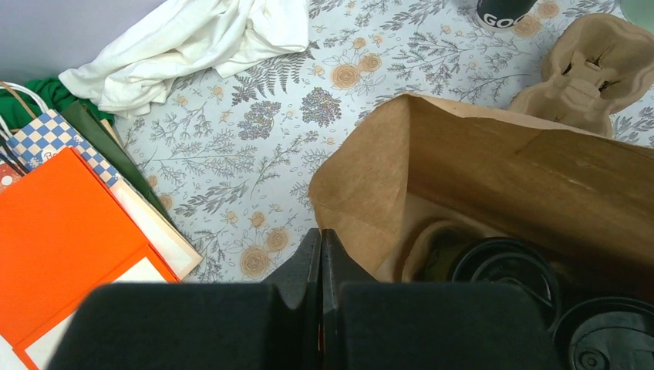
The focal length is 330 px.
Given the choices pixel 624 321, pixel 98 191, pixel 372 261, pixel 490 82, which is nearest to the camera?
pixel 372 261

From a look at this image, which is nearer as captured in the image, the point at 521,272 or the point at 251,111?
the point at 521,272

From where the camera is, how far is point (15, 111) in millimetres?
435

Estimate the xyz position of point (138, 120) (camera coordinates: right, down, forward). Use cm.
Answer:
(-29.2, -10.4, 50.5)

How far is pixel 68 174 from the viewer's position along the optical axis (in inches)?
16.08

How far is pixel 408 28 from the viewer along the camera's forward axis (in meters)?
0.486

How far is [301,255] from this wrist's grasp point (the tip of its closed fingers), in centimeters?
4.3

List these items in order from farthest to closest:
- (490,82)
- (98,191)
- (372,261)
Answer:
1. (490,82)
2. (98,191)
3. (372,261)

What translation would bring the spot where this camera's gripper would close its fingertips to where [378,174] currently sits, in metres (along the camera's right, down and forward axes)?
(0.026, -0.025, 0.007)

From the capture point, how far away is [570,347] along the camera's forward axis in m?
0.241

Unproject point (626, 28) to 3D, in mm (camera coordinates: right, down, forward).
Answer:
(341, -183, 376)

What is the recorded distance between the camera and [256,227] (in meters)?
0.443

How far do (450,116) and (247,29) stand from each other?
0.414 metres

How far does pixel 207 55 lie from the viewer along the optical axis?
1.540 ft

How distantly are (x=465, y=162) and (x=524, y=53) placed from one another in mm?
364

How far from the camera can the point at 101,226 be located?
0.416 m

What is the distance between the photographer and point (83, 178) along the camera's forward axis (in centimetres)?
41.1

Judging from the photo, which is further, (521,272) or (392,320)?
(521,272)

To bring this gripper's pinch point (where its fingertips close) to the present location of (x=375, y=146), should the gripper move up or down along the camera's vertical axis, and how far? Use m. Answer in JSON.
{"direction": "up", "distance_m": 0.038}

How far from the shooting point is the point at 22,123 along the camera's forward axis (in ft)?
1.436

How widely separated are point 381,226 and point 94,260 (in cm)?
41.1

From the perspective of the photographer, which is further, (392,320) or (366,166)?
(366,166)

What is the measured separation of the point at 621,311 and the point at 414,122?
0.704 ft

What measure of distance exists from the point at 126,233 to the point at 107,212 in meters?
0.035

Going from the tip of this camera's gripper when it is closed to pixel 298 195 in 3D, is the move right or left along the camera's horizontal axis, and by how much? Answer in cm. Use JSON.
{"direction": "left", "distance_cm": 3.9}

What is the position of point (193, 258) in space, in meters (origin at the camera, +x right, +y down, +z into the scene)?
(-0.177, 0.092, 0.432)

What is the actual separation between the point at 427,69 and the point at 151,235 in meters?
0.436
